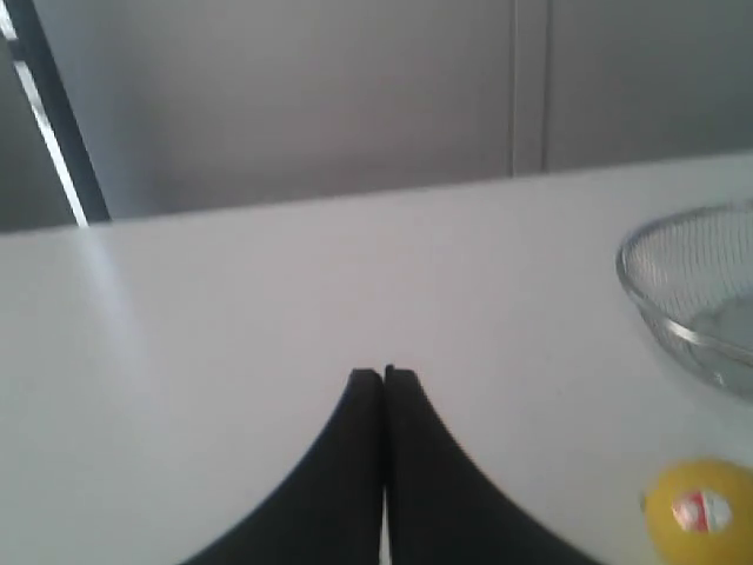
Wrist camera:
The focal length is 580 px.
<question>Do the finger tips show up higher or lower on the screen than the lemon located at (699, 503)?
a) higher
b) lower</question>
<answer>a</answer>
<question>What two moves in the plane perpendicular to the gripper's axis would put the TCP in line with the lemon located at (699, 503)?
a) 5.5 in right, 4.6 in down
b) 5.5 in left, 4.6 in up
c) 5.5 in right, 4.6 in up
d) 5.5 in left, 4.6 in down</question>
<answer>a</answer>
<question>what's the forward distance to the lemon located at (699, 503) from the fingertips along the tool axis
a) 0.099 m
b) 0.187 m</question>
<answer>a</answer>
